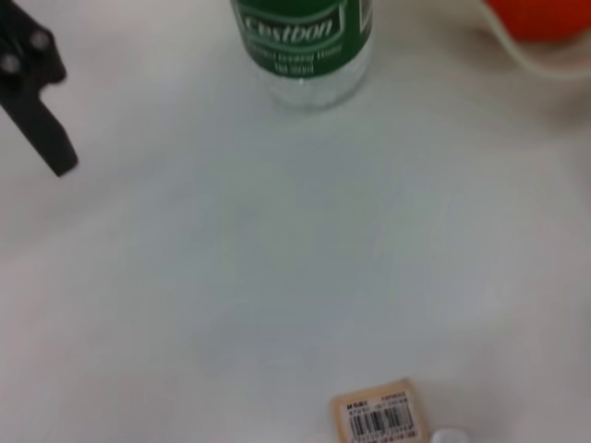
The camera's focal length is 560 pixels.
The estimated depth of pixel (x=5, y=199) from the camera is 272 millimeters.
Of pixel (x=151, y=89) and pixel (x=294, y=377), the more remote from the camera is pixel (x=151, y=89).
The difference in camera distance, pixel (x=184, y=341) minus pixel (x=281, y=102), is -36 millimeters.
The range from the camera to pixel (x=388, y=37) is 280 millimeters.
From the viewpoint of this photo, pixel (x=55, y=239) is 261 millimeters away.
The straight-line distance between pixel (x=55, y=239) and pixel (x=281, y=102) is 124 millimeters.
